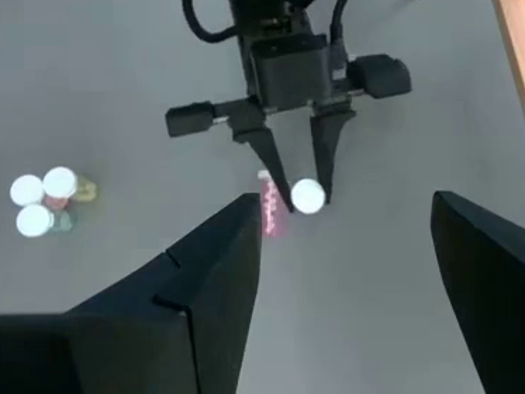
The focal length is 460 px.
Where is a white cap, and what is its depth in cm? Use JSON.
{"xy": [37, 218], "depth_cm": 38.2}
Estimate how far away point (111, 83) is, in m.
0.478
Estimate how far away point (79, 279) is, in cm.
42.7
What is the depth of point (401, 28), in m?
0.519
